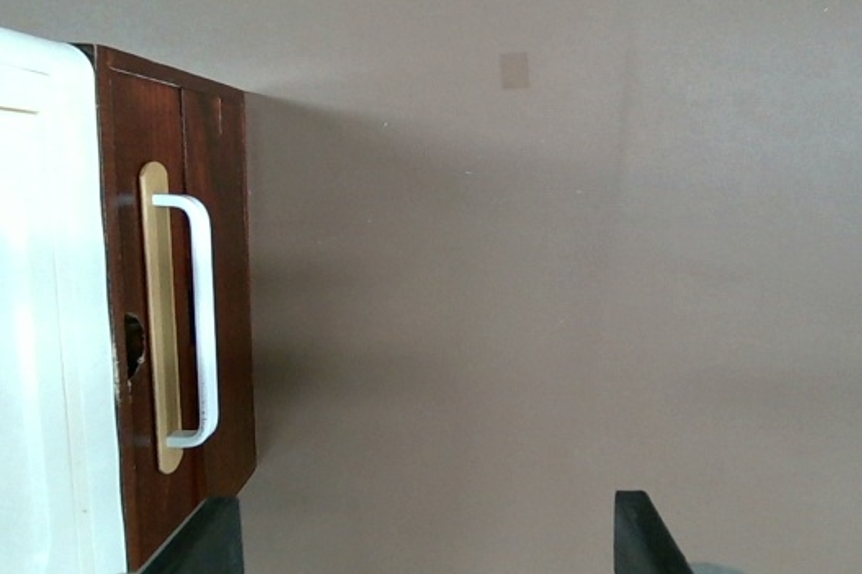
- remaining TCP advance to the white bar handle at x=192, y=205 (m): 0.271
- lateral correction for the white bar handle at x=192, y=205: left
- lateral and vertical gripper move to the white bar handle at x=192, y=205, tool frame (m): left 0.172 and up 0.052
